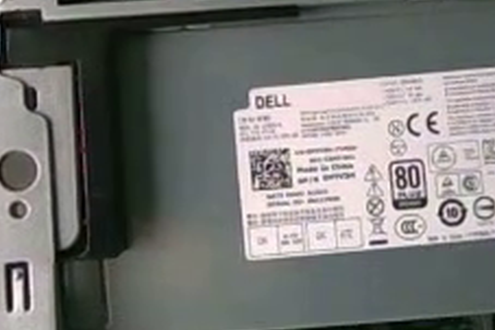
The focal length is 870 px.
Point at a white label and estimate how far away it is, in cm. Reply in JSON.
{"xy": [413, 160], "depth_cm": 21.7}
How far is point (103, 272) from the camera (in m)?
0.214
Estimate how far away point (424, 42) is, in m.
0.218
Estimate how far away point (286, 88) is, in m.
0.217
